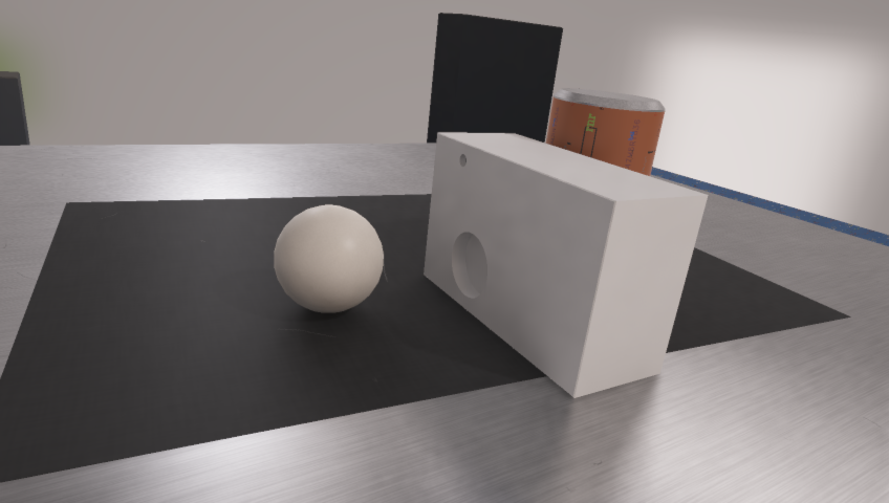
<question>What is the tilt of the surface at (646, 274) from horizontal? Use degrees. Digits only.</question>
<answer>90</answer>
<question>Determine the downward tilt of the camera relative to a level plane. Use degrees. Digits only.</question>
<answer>20</answer>
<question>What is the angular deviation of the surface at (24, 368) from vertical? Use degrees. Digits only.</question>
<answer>90</answer>
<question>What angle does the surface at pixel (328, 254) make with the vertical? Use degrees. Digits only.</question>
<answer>27</answer>
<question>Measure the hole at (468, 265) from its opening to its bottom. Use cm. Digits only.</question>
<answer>1</answer>
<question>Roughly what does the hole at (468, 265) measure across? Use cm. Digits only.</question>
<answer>4</answer>
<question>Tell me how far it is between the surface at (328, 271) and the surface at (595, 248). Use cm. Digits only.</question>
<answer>13</answer>
